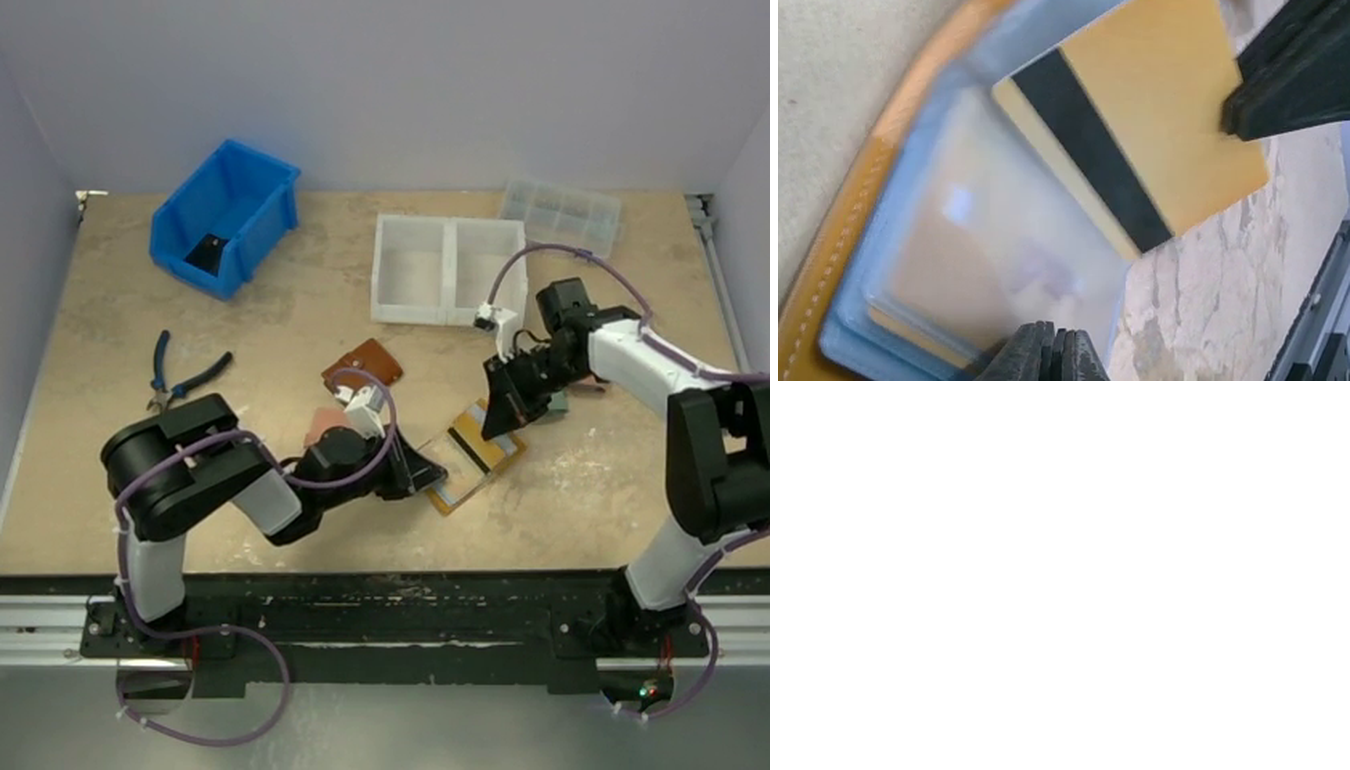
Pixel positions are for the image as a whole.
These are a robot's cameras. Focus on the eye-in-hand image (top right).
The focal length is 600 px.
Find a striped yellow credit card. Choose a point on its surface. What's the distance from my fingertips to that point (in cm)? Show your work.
Where the fingertips would meet: at (1053, 338), depth ≈ 14.8 cm
Striped yellow credit card: at (1140, 112), depth ≈ 15.1 cm
Forward = object depth - fingertip depth = 15.1 - 14.8 = 0.3 cm
Right of the fingertips ≈ 2.2 cm
Down from the fingertips ≈ -5.6 cm
Straight-line distance = √(forward² + right² + down²) = √(0.3² + 2.2² + (-5.6)²) = 6.0 cm
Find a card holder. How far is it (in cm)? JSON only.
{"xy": [814, 317], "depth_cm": 11.1}
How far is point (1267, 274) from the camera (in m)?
0.36
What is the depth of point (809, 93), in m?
0.12
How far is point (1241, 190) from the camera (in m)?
0.18
